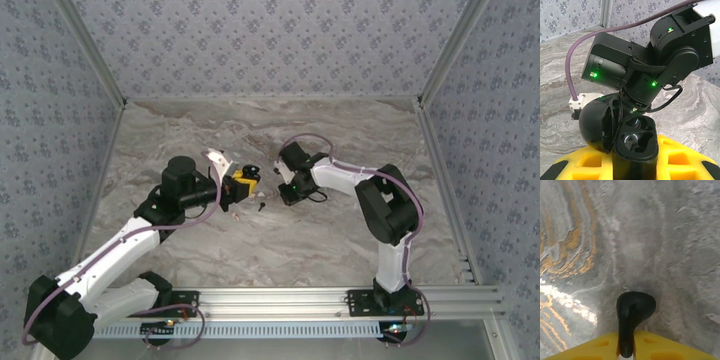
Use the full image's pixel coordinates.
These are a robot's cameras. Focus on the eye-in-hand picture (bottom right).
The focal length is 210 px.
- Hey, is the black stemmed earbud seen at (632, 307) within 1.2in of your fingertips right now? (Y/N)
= Y.
